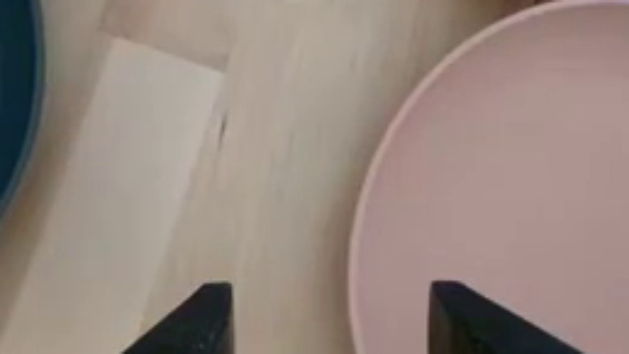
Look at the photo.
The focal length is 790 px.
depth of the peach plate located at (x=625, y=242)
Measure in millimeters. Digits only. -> 297
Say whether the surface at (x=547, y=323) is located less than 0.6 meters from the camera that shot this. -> yep
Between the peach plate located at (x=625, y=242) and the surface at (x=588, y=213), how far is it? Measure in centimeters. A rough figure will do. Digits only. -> 2
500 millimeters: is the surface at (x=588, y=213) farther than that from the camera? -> nope
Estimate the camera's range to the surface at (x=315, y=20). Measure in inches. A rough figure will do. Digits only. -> 11
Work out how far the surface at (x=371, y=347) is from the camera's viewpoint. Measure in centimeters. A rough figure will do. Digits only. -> 26
